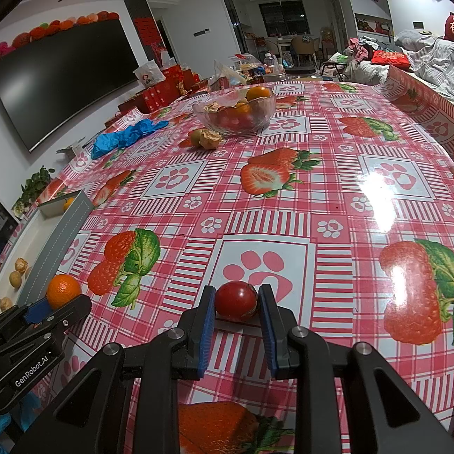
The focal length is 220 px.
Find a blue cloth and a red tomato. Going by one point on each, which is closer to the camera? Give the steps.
Blue cloth: at (105, 142), depth ≈ 45.2 cm
Red tomato: at (236, 297), depth ≈ 11.0 cm
Compare the depths: 11.0 < 45.2
Closer to the camera: red tomato
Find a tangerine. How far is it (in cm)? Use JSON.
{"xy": [63, 289], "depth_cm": 13.9}
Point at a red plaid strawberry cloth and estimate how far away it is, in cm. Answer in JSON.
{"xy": [385, 182], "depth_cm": 16.2}
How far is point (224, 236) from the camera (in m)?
0.169
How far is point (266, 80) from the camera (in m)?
0.550
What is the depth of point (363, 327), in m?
0.100
